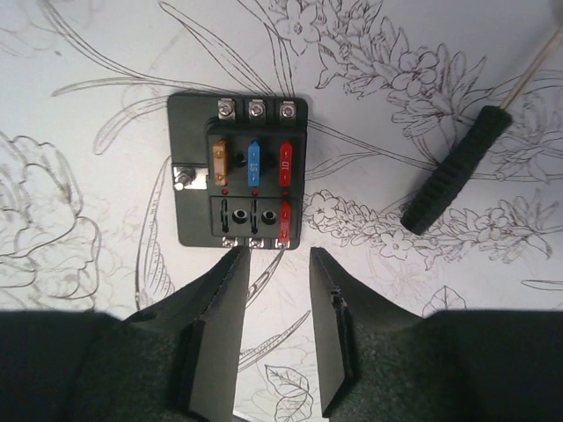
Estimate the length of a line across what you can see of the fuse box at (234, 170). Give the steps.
Actual span ≈ 7.0 cm
Opposite edges: (173, 169), (304, 173)
Apparent span = √((304 - 173)² + (173 - 169)²) = 131 px
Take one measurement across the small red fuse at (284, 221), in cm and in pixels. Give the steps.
Actual span ≈ 2.1 cm
Opposite edges: (283, 242), (286, 201)
Apparent span = √((286 - 283)² + (242 - 201)²) = 41 px
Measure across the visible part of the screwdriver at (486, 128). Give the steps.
Actual span ≈ 1.3 cm
Opposite edges: (476, 120), (497, 137)
Apparent span = √((497 - 476)² + (137 - 120)²) = 27 px
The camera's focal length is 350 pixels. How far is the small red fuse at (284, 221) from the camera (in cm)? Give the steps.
Depth = focal length × actual span / apparent span = 350 × 2.1 / 41 = 17.9 cm
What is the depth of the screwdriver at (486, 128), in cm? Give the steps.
Depth = focal length × actual span / apparent span = 350 × 1.3 / 27 = 16.9 cm
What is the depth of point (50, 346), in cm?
3.1
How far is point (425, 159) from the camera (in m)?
0.187
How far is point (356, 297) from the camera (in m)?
0.090
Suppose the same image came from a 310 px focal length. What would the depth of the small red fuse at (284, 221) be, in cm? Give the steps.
Depth = focal length × actual span / apparent span = 310 × 2.1 / 41 = 15.9 cm
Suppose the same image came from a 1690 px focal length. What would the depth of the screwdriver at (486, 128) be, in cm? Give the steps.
Depth = focal length × actual span / apparent span = 1690 × 1.3 / 27 = 81.4 cm
